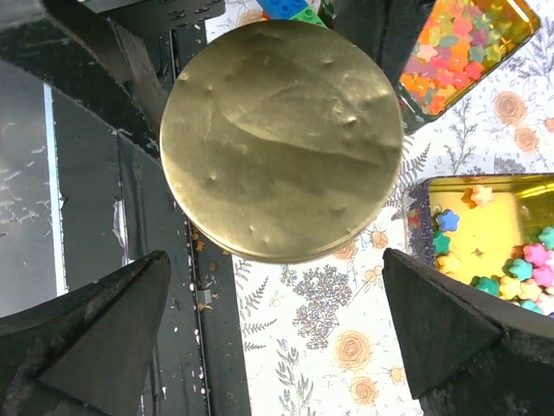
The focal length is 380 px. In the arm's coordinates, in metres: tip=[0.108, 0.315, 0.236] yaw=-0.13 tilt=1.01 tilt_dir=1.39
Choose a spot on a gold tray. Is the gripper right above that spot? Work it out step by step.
Gold tray: at (539, 201)
Where the gripper would land: (275, 258)
Gap right in the image ≈ 0.312 m
Gap up in the image ≈ 0.065 m
Image right, in the arm's axes = (cos(yaw), sin(yaw)) = (cos(-0.13), sin(-0.13)) = (0.992, -0.130)
Image up, in the arm's axes = (-sin(yaw), cos(yaw)) = (0.130, 0.992)
Move = gap right · image right + gap up · image up = 0.312 · (0.992, -0.130) + 0.065 · (0.130, 0.992) = (0.318, 0.024) m
New position = tip + move = (0.108, 0.315) + (0.318, 0.024) = (0.426, 0.339) m
Distance to move = √(0.318² + 0.024²) = 0.319 m
Lined up (within 0.02 m)? 0.319 ≥ 0.02, so no
